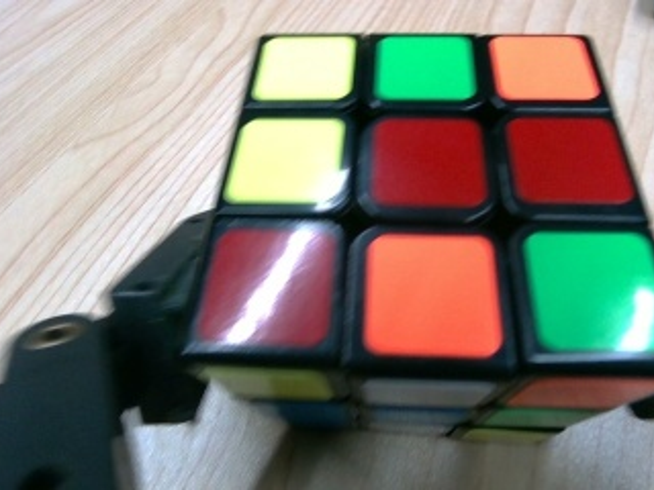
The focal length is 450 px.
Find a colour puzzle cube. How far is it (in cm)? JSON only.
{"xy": [432, 292], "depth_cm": 5.8}
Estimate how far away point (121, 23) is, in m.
0.171
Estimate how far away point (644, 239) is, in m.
0.060
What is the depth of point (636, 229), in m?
0.061
